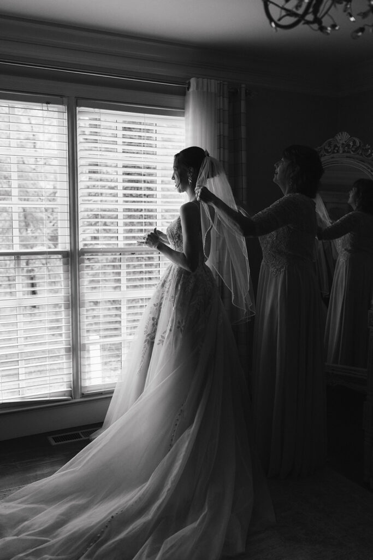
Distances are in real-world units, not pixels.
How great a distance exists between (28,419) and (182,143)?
7.39ft

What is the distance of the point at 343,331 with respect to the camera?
3547mm

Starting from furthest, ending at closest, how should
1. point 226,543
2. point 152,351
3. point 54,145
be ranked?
point 54,145
point 152,351
point 226,543

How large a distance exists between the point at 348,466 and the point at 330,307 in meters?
1.09

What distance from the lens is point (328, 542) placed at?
2246 millimetres

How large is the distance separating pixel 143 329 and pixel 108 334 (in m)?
0.69

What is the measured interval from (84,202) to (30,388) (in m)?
1.31

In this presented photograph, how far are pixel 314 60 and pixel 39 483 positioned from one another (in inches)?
141

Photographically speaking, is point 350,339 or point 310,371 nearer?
point 310,371

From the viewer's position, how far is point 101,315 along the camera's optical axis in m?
3.57

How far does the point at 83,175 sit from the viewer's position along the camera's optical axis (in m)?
3.47

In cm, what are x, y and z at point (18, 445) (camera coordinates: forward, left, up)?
(329, 109, -108)

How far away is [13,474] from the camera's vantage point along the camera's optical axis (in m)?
2.88

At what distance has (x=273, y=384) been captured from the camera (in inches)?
115

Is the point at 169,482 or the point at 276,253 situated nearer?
the point at 169,482

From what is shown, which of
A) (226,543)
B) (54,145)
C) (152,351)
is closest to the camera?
(226,543)

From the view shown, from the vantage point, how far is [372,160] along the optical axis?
358 cm

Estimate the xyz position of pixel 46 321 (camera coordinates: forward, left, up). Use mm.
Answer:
(3398, 942, -277)

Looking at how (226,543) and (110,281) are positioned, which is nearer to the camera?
(226,543)

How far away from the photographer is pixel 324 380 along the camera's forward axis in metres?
2.96

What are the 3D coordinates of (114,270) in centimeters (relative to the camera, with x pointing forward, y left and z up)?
(361, 51, 6)

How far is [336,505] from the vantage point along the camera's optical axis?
255cm

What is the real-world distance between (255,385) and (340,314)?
3.14ft
